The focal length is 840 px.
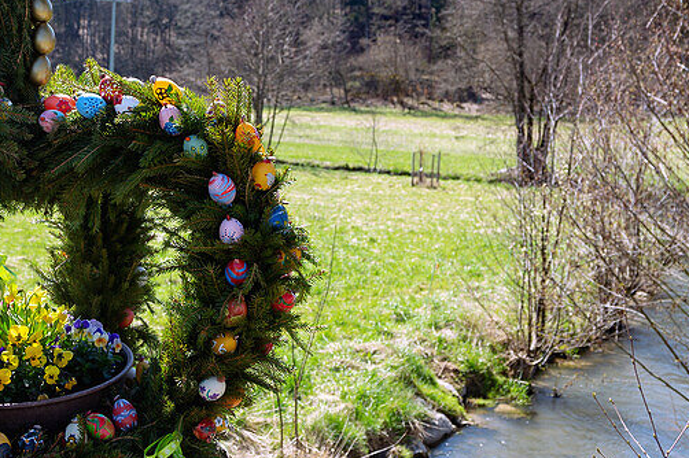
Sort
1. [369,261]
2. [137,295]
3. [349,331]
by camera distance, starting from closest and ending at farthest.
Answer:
[137,295] → [349,331] → [369,261]

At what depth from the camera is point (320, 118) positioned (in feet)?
126

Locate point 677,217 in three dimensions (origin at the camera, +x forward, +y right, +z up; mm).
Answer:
(6361, 2283, 104)

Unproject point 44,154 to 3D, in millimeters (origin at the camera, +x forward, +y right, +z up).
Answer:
(2260, -843, 209)

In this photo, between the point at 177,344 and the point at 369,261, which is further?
the point at 369,261

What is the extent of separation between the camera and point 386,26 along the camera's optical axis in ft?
170

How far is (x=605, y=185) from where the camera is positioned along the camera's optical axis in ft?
23.4

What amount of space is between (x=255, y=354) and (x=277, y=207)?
1.38 feet

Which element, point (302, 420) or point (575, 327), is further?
point (575, 327)

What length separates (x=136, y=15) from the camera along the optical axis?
135 ft

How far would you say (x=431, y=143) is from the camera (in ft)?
105

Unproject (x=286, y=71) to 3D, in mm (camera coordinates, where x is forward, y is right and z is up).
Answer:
(26248, -1868, 4965)

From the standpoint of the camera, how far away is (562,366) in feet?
33.5

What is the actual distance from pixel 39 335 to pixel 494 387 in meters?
7.36

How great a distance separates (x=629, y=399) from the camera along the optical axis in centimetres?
927

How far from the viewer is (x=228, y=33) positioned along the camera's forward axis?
92.2ft

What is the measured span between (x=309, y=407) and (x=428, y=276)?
5.88 meters

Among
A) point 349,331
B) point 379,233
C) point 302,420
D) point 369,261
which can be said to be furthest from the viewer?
point 379,233

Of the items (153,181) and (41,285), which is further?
(41,285)

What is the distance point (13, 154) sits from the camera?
215 centimetres

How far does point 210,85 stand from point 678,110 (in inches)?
174

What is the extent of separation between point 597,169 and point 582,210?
1408 millimetres

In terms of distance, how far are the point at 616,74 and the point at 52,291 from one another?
6486mm
